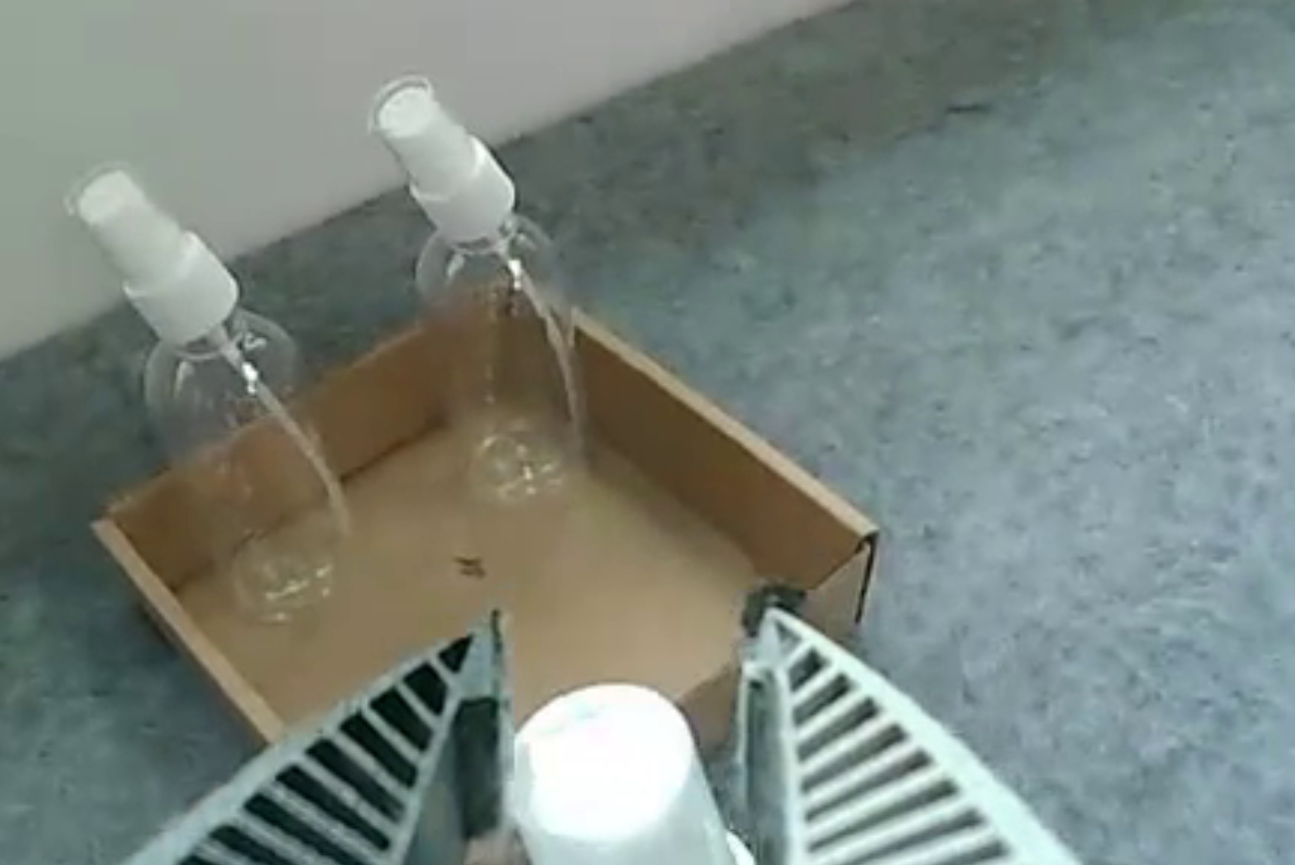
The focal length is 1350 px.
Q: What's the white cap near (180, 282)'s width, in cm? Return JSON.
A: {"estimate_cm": 1.8}
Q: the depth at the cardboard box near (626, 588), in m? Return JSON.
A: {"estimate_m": 0.397}
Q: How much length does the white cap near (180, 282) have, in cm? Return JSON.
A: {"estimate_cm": 4.3}
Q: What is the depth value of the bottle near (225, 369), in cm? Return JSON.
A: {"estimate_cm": 34.1}
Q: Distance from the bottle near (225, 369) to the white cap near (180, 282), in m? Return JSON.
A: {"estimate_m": 0.031}
